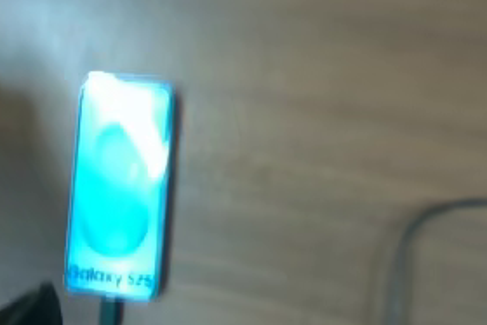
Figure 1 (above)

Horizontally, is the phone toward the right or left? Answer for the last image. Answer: left
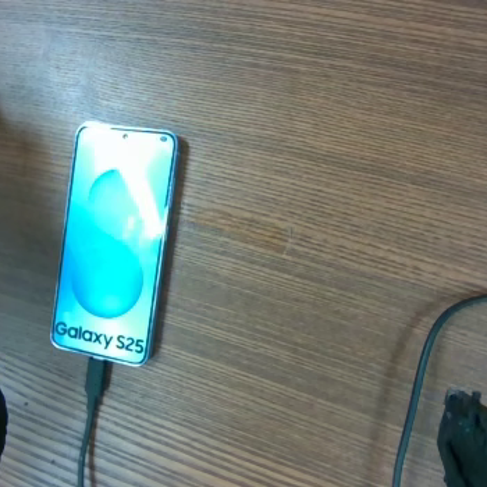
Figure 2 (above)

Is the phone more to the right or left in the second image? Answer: left
